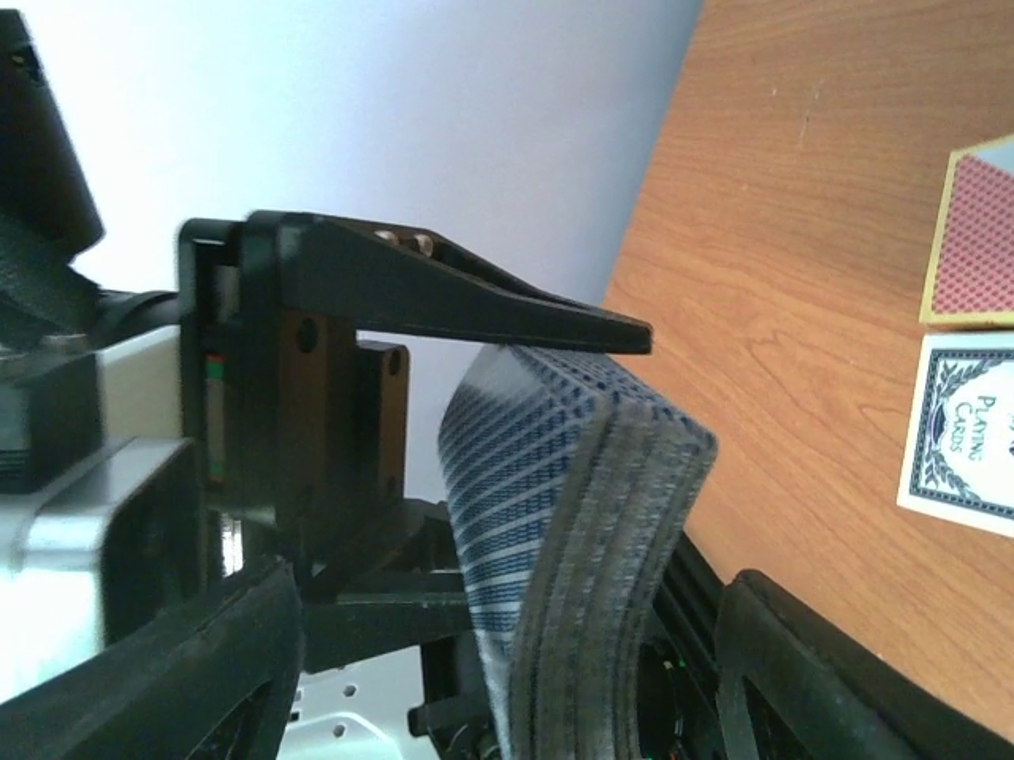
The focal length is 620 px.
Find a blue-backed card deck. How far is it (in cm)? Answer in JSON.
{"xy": [959, 450], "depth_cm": 20.6}
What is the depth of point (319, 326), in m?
0.138
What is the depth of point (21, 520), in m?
0.079
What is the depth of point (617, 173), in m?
0.535
